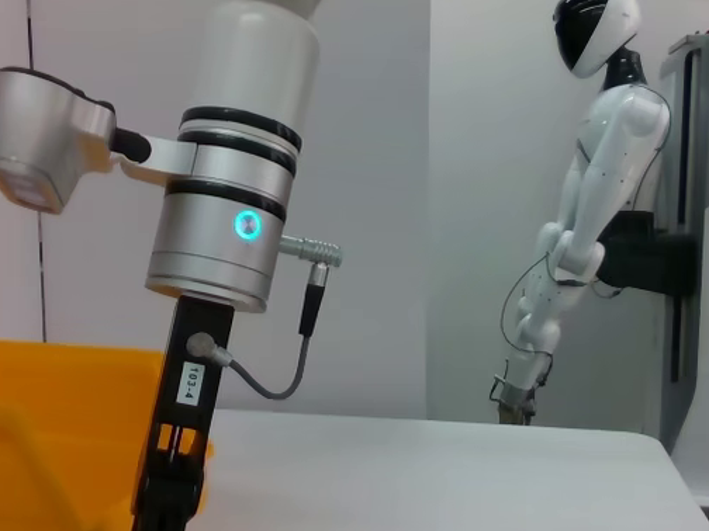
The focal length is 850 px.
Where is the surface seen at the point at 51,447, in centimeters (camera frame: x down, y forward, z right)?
(11.8, 54.6, -19.6)

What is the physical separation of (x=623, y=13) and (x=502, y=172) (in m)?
0.493

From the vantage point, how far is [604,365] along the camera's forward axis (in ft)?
7.264

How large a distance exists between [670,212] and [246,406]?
1.401 metres

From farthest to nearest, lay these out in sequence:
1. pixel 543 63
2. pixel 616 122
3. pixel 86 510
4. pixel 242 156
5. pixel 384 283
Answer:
pixel 543 63, pixel 616 122, pixel 384 283, pixel 86 510, pixel 242 156

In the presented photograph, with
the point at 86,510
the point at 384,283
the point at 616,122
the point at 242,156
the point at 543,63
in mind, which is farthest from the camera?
the point at 543,63

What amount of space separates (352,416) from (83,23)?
1.536 feet

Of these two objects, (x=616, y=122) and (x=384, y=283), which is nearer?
(x=384, y=283)

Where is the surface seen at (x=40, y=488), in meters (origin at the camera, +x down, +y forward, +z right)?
(0.107, 0.404, -0.151)

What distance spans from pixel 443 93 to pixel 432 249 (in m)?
0.410

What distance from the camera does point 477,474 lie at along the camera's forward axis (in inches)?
25.93

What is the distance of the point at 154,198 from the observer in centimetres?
85.4

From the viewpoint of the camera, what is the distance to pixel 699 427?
190.4 cm

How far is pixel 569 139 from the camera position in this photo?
7.343 ft

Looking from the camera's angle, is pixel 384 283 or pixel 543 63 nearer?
pixel 384 283

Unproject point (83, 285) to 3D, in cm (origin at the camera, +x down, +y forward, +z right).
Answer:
(2.1, 86.9, -27.8)

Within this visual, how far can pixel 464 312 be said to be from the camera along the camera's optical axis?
2.324 metres

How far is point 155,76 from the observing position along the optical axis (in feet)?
2.770

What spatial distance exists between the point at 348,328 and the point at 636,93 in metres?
1.203

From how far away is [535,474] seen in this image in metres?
0.660

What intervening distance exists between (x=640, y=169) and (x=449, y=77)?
645mm

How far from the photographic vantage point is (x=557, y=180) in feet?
7.394

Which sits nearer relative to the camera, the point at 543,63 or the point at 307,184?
the point at 307,184
